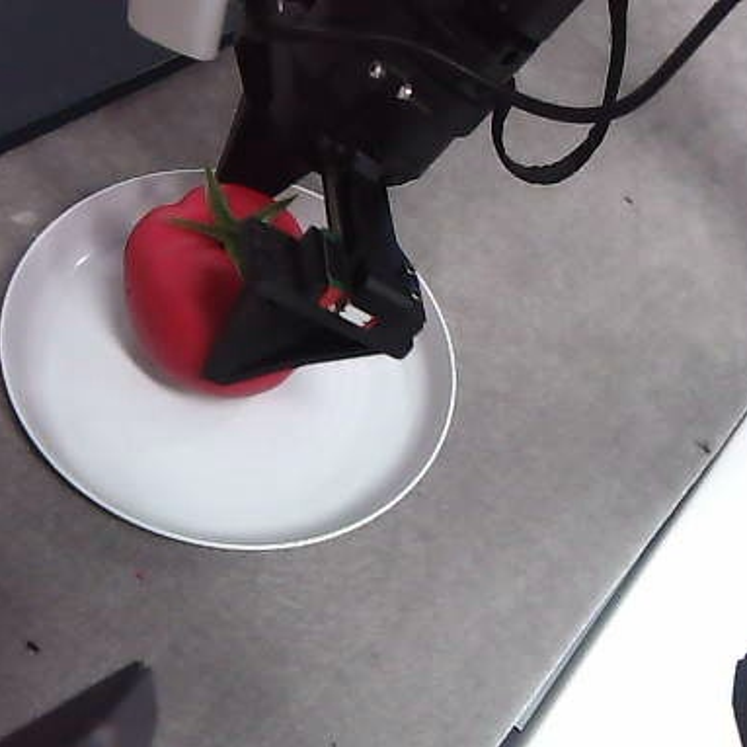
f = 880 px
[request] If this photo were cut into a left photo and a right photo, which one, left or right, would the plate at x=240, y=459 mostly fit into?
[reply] left
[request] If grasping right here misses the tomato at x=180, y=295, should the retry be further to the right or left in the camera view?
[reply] left
